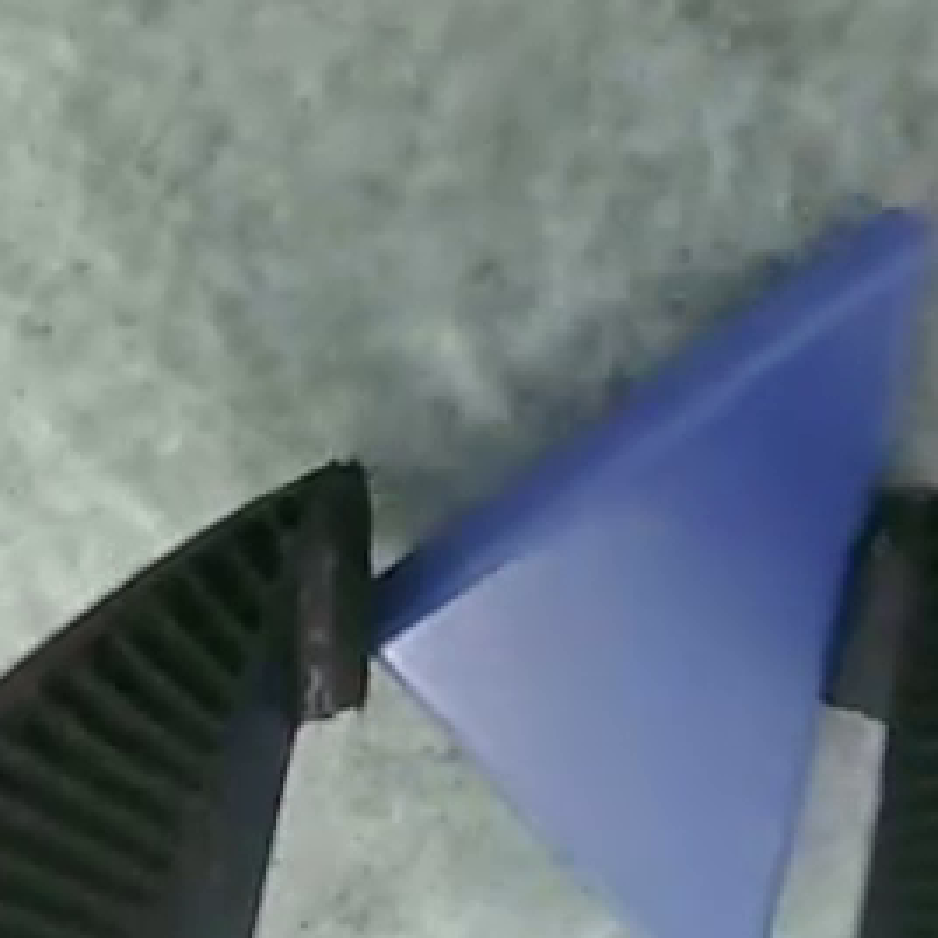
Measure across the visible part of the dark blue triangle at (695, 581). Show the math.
Actual size ~ 3.4 cm
Endpoints: (450, 524), (839, 616)
Apparent size = sqrt((839 - 450)**2 + (616 - 524)**2) = 400 px
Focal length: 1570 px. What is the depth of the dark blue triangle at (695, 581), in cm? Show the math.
Depth = focal length * actual size / apparent size = 1570 * 3.4 / 400 = 13.3 cm
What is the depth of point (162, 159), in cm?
13.3
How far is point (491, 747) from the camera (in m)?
0.138
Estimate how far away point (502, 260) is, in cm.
13.3
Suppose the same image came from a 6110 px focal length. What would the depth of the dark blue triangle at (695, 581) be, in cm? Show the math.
Depth = focal length * actual size / apparent size = 6110 * 3.4 / 400 = 51.9 cm
